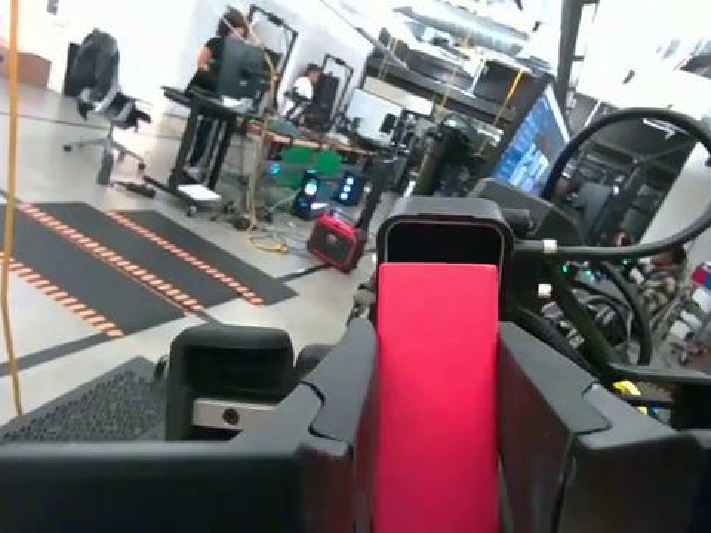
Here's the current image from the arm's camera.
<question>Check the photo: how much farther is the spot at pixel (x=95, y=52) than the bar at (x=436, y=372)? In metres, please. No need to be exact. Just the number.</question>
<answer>4.1</answer>
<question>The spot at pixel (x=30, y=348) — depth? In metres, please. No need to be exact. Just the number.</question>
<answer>2.0</answer>
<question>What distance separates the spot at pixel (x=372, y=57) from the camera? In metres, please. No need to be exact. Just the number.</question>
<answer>5.6</answer>
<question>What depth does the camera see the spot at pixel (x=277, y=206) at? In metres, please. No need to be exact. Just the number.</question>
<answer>5.1</answer>
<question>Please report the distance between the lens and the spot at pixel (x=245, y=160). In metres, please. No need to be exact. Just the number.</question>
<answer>4.9</answer>
